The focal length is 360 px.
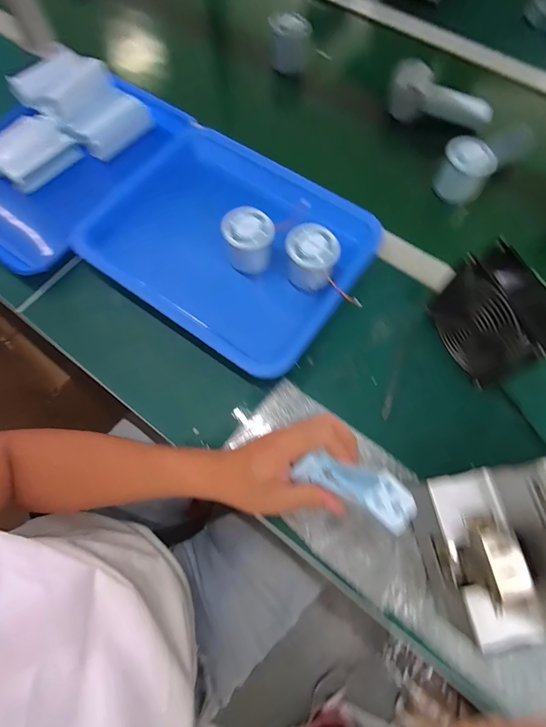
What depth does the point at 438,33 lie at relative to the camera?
693 millimetres

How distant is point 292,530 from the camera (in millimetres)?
363

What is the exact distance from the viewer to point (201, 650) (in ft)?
1.435

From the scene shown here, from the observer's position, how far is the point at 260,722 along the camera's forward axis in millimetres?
898

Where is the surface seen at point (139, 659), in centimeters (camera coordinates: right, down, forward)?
(-10.4, 23.2, 28.0)

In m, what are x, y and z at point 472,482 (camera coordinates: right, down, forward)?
(0.167, 0.100, 0.300)

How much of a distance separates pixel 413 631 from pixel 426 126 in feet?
2.259

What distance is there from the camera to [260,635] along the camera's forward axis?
47.1 cm

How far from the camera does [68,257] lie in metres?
0.470

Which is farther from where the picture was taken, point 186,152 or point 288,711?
point 288,711

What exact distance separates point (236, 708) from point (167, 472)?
1.001 m

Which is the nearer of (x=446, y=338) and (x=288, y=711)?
(x=446, y=338)

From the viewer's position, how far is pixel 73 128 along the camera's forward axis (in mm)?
537

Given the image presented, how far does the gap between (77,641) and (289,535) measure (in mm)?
191

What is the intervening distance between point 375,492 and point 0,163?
25.52 inches

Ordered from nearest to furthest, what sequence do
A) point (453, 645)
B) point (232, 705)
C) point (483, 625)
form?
point (483, 625), point (453, 645), point (232, 705)

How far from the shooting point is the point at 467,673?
1.049 ft

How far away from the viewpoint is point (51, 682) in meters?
0.221

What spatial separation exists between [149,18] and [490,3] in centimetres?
82.2

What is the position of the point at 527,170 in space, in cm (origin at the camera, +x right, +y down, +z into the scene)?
(46.1, -35.0, 65.3)

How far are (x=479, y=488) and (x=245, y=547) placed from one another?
1.115ft

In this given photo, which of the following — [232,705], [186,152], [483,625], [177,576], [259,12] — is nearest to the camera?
[483,625]
